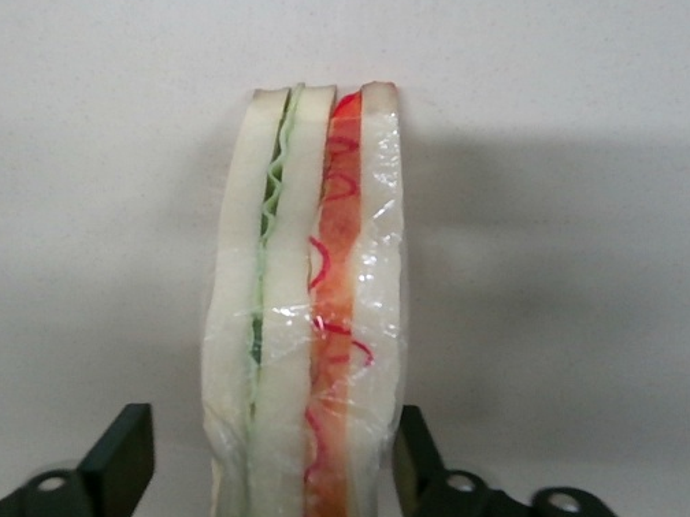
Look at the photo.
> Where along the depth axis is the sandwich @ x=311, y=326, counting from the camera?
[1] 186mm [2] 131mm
2
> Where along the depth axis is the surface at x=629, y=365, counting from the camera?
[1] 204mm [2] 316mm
1
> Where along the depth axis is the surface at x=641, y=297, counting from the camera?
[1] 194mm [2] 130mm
1
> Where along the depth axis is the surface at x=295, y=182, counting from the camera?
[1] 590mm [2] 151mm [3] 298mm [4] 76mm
2
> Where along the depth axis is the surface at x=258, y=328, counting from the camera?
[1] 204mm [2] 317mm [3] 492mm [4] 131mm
4
